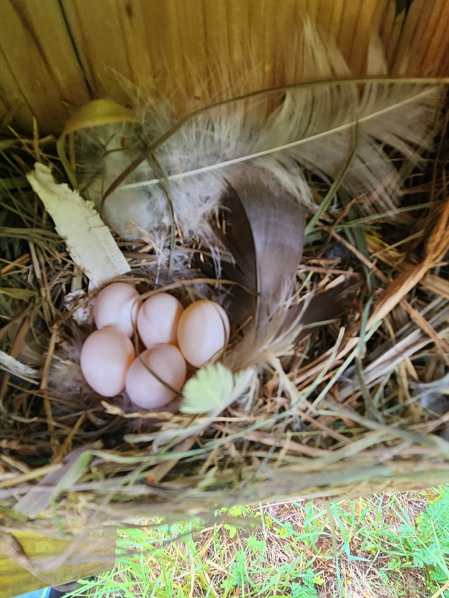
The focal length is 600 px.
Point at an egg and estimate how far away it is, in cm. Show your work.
Pixel: (107, 361)
Opposite edges: (104, 395), (109, 326)
Span in pixels = sqrt((109 - 104)^2 + (395 - 326)^2) = 69 px
Actual span ≈ 1.8 cm
Depth = focal length * actual span / span in pixels = 600 * 1.8 / 69 = 15.7 cm
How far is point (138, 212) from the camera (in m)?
0.170
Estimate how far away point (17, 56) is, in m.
0.154
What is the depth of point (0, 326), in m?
0.165
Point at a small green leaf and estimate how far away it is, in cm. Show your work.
Pixel: (213, 388)
Opposite edges: (180, 402), (252, 373)
Span in pixels = sqrt((252 - 180)^2 + (402 - 373)^2) = 78 px
Actual span ≈ 1.7 cm
Depth = focal length * actual span / span in pixels = 600 * 1.7 / 78 = 13.1 cm
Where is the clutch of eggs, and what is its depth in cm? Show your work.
Pixel: (158, 340)
Opposite edges: (80, 361), (228, 324)
Span in pixels = sqrt((228 - 80)^2 + (361 - 324)^2) = 153 px
Actual span ≈ 4.0 cm
Depth = focal length * actual span / span in pixels = 600 * 4.0 / 153 = 15.7 cm
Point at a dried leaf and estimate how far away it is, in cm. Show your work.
Pixel: (79, 228)
Opposite edges: (35, 165), (114, 276)
Span in pixels = sqrt((114 - 35)^2 + (276 - 165)^2) = 136 px
Actual span ≈ 3.8 cm
Depth = focal length * actual span / span in pixels = 600 * 3.8 / 136 = 16.8 cm
